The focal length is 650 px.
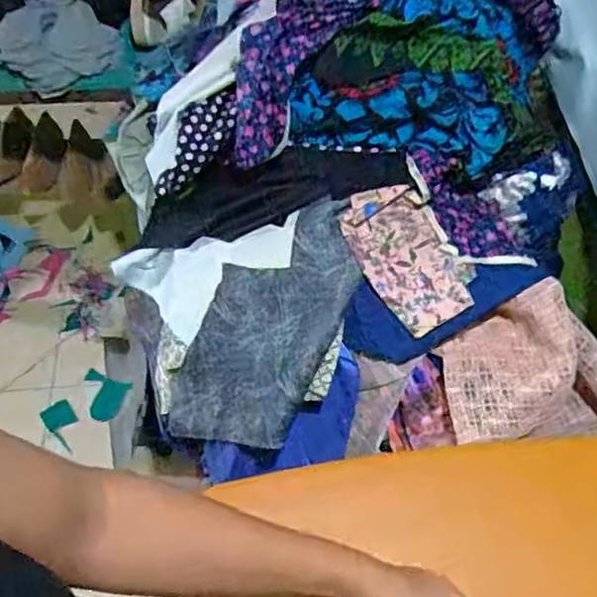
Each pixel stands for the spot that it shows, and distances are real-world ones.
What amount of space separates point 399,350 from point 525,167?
0.330 meters

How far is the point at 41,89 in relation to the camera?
1144 millimetres

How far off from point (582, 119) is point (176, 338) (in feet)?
2.422

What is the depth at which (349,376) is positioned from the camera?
87.1 centimetres

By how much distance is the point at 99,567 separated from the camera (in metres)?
0.388

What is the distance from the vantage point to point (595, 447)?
2.183 ft

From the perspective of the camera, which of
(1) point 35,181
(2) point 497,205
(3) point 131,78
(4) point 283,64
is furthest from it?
(1) point 35,181

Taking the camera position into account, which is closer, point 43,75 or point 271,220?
point 271,220

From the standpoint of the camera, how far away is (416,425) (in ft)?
2.961

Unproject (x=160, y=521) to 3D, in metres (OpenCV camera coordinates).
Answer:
(-0.087, 0.141, 0.407)

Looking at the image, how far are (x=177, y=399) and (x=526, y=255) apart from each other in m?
0.507

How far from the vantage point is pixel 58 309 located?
164.6 centimetres

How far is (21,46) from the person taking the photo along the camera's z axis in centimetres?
115.8

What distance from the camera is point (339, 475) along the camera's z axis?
643 mm

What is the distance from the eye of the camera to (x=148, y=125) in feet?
3.389

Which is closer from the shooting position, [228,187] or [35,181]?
[228,187]

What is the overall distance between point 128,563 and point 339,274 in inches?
21.07

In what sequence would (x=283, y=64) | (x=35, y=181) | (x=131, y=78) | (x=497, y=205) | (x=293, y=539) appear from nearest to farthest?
1. (x=293, y=539)
2. (x=283, y=64)
3. (x=497, y=205)
4. (x=131, y=78)
5. (x=35, y=181)

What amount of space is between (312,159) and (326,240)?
0.372 ft

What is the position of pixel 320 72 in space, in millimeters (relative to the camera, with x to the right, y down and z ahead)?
(29, -303, 872)

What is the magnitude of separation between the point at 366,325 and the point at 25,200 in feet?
4.047

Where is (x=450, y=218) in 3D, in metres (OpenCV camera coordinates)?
(0.211, -0.111, 0.897)

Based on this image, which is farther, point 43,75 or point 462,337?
point 43,75
